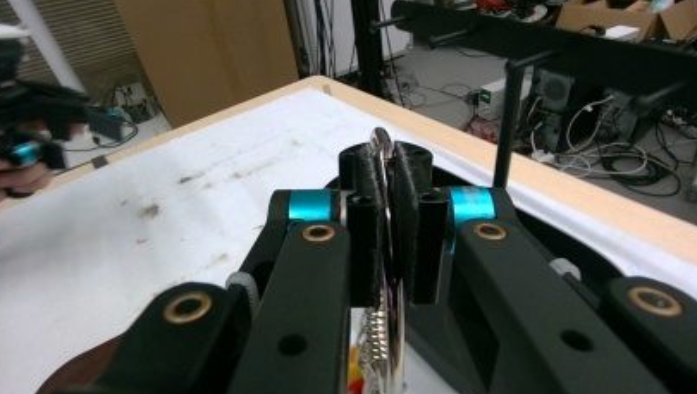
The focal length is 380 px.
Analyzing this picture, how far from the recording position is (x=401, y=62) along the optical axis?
2.511 m

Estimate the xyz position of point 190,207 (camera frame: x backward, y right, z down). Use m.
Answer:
(-0.457, -0.193, 0.013)

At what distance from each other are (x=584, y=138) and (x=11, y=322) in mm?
1802

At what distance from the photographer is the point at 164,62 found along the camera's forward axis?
168.6cm

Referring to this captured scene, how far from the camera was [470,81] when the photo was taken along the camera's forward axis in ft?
7.061

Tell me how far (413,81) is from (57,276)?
7.048 ft

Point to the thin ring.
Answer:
[389, 243]

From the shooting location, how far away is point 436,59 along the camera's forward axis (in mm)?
2473

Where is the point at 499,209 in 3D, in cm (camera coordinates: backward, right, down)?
(-8.6, 3.5, 0.3)

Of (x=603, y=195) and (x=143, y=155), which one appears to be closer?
(x=603, y=195)

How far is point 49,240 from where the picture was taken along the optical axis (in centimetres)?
44.4

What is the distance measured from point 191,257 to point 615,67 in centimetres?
38.2

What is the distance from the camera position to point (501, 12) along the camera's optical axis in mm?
2555

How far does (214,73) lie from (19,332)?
66.74 inches

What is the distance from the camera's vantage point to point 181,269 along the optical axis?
0.375 metres

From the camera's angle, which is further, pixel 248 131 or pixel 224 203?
pixel 248 131

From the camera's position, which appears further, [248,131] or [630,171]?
[630,171]

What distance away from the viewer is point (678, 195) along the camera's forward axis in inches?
49.19
